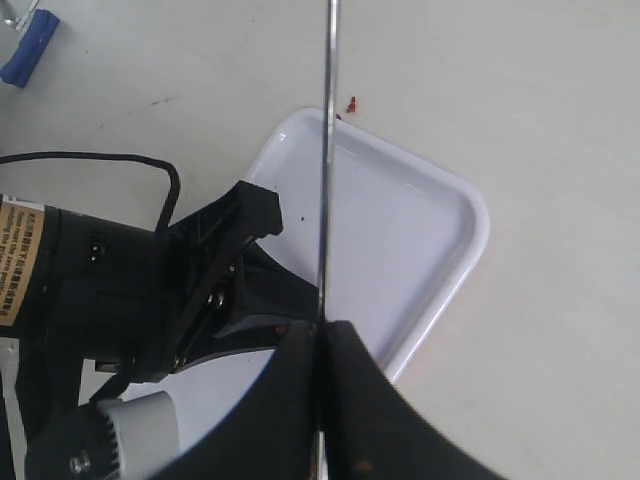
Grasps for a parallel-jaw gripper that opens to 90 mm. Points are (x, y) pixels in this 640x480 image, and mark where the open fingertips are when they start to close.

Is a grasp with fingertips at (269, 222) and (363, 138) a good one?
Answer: No

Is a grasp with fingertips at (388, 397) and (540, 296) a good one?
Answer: No

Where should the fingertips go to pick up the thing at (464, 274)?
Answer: [[319, 235], [431, 145]]

